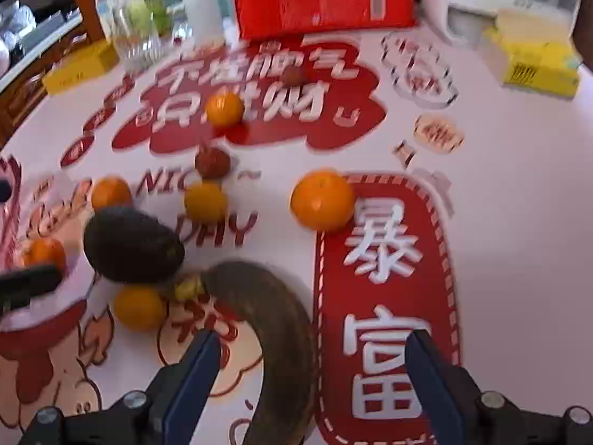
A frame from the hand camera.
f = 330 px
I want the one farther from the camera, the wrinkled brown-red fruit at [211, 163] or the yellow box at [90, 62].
yellow box
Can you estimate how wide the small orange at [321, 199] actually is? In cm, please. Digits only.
4.5
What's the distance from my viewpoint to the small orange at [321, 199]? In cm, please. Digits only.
21.8
